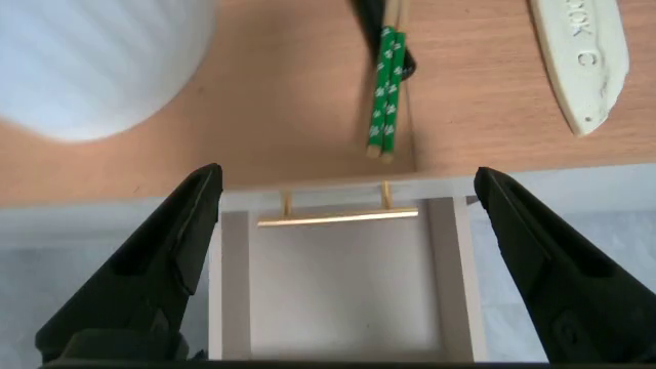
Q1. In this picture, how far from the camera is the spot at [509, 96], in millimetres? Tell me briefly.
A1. Seen from the camera, the spot at [509, 96] lies at a depth of 197 millimetres.

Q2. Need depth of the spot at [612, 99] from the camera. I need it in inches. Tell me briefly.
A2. From where the picture was taken, the spot at [612, 99] is about 7 inches away.

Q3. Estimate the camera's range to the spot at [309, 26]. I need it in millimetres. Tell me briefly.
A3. The spot at [309, 26] appears at a camera distance of 217 millimetres.

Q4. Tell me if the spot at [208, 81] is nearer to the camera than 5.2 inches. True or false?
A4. false

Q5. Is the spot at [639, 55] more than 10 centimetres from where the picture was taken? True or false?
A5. true

